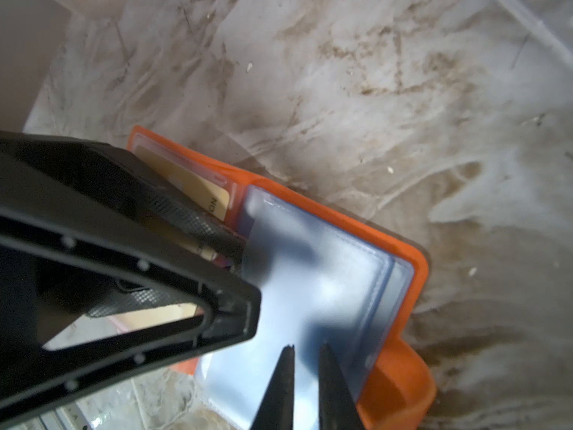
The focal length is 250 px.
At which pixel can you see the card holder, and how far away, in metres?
(416, 273), 0.081 metres

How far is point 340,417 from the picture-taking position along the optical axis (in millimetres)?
61

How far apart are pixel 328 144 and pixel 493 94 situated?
2.11 inches

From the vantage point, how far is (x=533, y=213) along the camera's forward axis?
0.218ft

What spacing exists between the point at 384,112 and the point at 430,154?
21 millimetres

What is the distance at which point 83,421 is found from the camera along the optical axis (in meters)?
0.21

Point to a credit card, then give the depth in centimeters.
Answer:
[194, 188], 10.8 centimeters

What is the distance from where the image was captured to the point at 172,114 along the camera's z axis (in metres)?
0.14

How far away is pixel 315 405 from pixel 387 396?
0.098ft

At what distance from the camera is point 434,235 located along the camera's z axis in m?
0.08

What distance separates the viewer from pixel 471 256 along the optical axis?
0.07m

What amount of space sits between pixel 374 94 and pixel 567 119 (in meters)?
0.05

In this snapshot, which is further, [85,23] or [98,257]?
[85,23]

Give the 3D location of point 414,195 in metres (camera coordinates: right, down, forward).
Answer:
(0.044, -0.006, 0.082)

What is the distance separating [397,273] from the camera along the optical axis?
8.2 centimetres

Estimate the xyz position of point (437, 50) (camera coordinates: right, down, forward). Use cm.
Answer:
(4.9, -5.0, 7.7)

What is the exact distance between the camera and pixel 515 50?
0.07m

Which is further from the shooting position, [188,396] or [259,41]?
[188,396]
